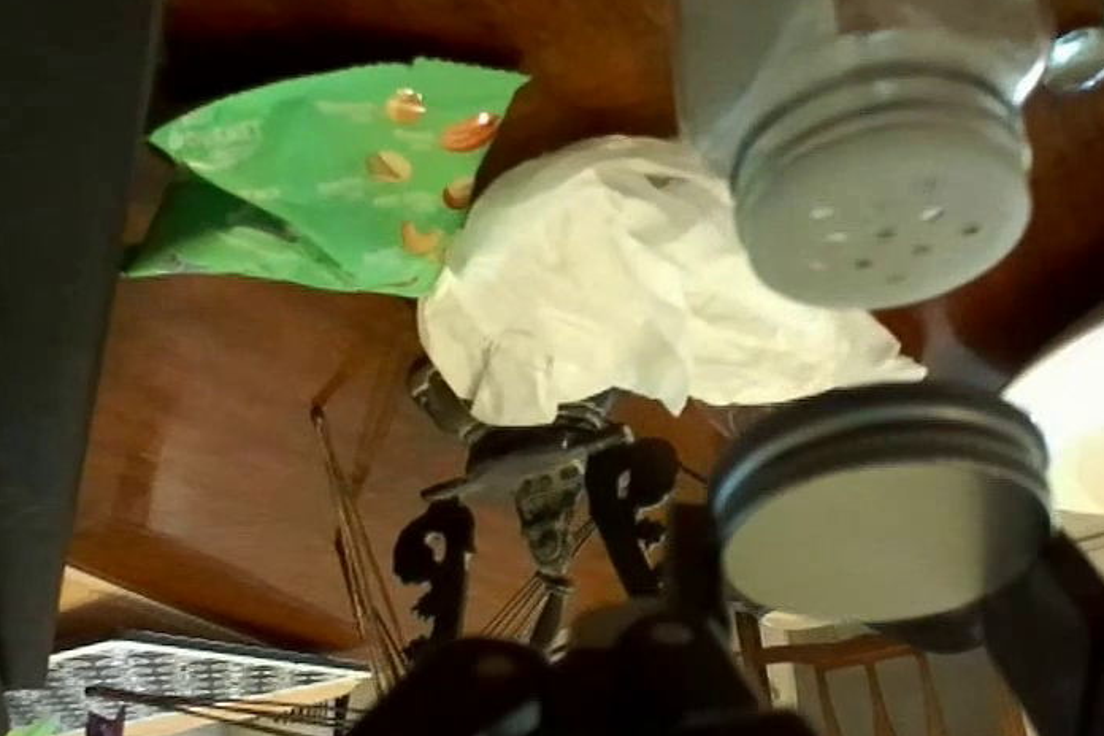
Suppose the image is cut down the middle and the two halves trade places. Would the green packet @ (324, 189) then sit in the left-hand half?
Answer: No.
If you extend the line from the round silver metal lid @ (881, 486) through the green packet @ (324, 189) beyond the green packet @ (324, 189), does it keep heading left or right horizontally?
Answer: Left.
Reading the image line by line, starting at the top like a page of text, which of the bottle @ (860, 42) or the round silver metal lid comes later?
Answer: The round silver metal lid.
If a depth map placed the bottle @ (860, 42) at the distance where the green packet @ (324, 189) really is, would the mapped distance for the bottle @ (860, 42) be too high or too low?
Answer: Too high.
Turn the image a quarter turn counterclockwise. Which of the green packet @ (324, 189) or the round silver metal lid would then be further left?
Answer: The green packet.
